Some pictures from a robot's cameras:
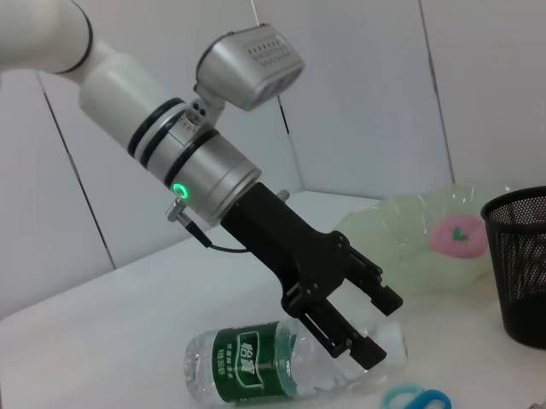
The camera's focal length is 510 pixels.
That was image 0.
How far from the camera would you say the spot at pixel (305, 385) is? The spot at pixel (305, 385) sits about 40.0 centimeters away.
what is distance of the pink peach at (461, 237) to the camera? Close to 53.1 centimeters.
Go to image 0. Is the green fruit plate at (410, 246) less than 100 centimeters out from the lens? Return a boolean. true
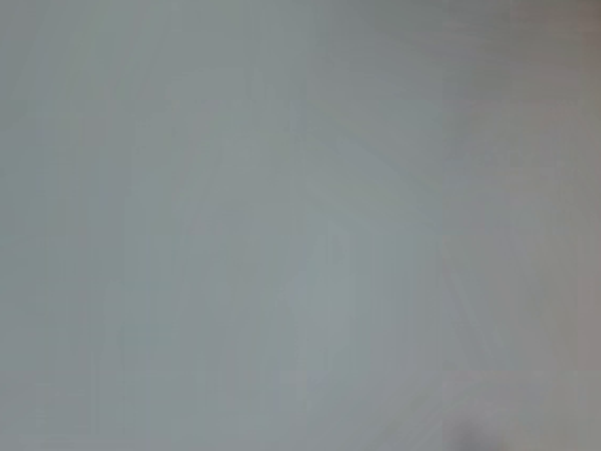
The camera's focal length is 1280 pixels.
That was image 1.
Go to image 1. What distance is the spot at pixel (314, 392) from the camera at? About 19.6 centimeters.
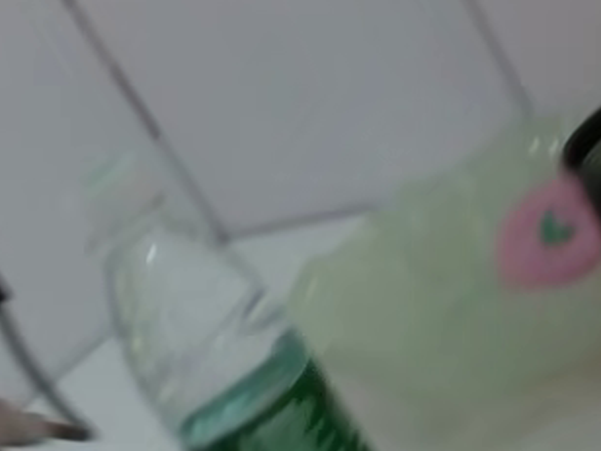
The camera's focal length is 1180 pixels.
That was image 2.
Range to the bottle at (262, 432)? It's roughly 40.8 centimeters from the lens.
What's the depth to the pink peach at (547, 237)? Depth: 51.4 centimeters.
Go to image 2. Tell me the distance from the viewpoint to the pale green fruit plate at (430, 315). Maybe 59.5 centimeters.
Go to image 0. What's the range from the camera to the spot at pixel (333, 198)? 94.4 centimeters, roughly.
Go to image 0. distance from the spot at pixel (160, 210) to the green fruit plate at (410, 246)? Best guess: 49.7 centimeters.
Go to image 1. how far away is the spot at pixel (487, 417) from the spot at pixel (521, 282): Somewhere around 2.1 centimeters.
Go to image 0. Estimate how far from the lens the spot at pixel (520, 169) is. The spot at pixel (520, 169) sits about 61.9 centimeters away.
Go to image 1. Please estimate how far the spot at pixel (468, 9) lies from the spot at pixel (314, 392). 6.5 centimeters or so.
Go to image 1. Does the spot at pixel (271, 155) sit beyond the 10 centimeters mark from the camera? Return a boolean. true
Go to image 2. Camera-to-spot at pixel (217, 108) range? It's about 92.5 centimeters away.
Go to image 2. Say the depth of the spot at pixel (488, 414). Depth: 49.5 centimeters.
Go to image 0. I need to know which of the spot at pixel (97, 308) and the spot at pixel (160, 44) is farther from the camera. I think the spot at pixel (160, 44).
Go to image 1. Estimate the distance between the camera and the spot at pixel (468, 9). Close to 20.5 centimeters.
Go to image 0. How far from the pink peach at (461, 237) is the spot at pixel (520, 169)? About 15.4 centimeters apart.
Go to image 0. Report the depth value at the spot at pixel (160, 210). Depth: 94.6 centimeters.
